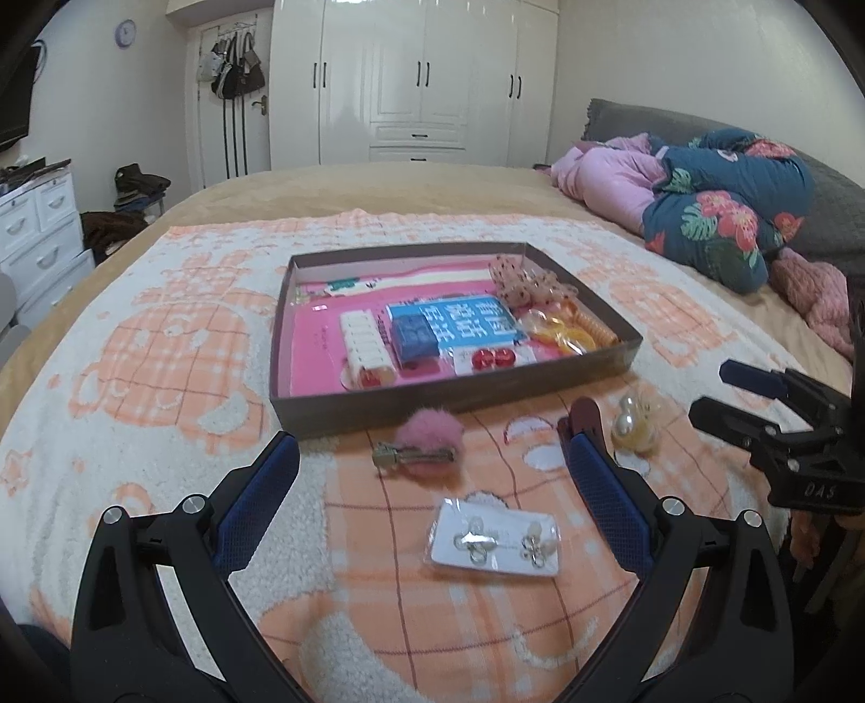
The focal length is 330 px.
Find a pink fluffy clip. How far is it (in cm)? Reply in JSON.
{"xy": [427, 448], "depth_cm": 17.1}
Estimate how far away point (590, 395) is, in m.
0.251
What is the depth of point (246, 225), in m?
0.554
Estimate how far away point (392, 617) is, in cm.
11.4
